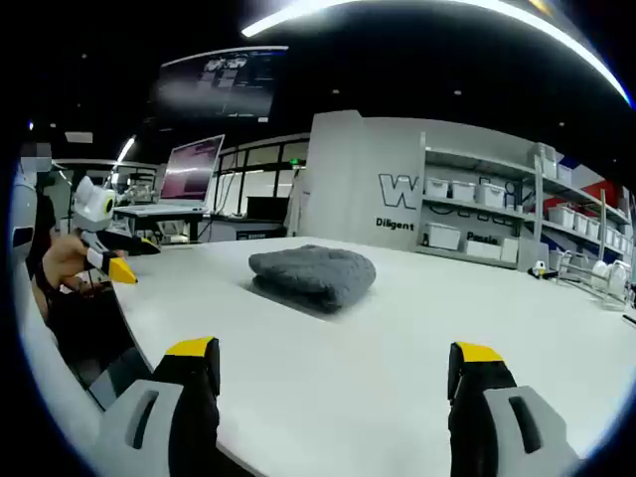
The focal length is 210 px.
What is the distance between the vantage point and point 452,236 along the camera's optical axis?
2136 millimetres

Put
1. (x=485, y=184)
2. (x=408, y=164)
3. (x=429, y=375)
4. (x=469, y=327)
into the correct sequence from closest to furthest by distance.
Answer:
(x=429, y=375) → (x=469, y=327) → (x=485, y=184) → (x=408, y=164)

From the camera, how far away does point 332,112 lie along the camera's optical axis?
2.905 metres

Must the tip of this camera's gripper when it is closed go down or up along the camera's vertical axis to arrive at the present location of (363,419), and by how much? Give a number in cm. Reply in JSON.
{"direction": "down", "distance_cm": 6.7}

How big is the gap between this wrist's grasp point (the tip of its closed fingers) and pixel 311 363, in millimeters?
77

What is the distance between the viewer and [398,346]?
214mm

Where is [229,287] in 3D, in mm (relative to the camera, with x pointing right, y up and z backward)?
(-171, -72, -334)

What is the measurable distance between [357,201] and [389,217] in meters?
0.507

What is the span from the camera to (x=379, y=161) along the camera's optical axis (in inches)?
109.83

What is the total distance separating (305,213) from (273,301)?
287.6 centimetres

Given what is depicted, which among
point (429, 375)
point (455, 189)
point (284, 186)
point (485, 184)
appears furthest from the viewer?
point (284, 186)

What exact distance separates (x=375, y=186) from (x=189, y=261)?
2750 millimetres

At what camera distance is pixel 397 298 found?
378 mm

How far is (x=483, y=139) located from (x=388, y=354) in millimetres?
3363

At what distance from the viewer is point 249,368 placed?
15.3cm

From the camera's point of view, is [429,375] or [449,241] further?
[449,241]

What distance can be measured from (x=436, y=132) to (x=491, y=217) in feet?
4.671

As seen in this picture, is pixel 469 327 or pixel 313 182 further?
pixel 313 182

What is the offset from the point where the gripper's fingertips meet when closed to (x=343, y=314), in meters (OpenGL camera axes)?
(0.011, -0.043, -0.166)

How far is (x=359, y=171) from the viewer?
113.95 inches

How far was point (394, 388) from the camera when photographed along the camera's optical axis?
145 mm

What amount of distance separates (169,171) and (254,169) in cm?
431.4

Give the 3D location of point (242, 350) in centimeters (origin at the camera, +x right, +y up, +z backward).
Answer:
(-8.3, -10.2, -17.7)

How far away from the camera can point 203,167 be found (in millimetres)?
573

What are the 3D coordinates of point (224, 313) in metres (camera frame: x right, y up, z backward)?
(-0.136, -0.088, -0.243)

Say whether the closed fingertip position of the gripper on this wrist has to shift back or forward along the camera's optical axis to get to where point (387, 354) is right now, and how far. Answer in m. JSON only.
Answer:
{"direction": "forward", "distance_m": 0.070}

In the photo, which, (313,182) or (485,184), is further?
(313,182)
